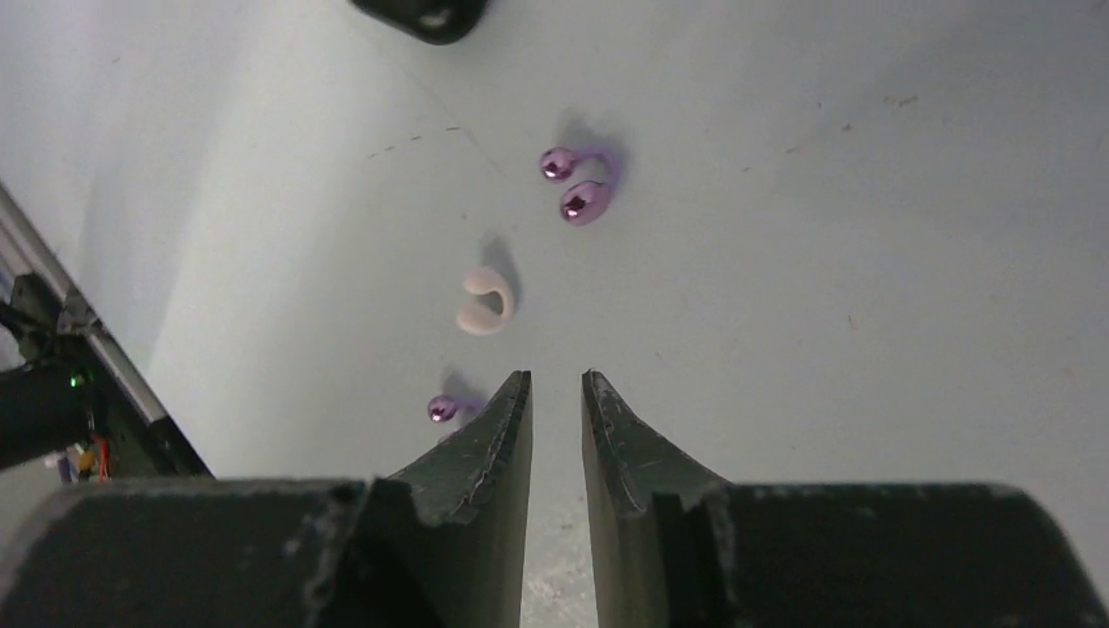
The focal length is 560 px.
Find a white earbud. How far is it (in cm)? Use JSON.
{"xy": [479, 321], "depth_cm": 23.4}
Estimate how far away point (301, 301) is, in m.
0.292
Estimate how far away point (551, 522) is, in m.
0.251
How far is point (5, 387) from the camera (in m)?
0.372
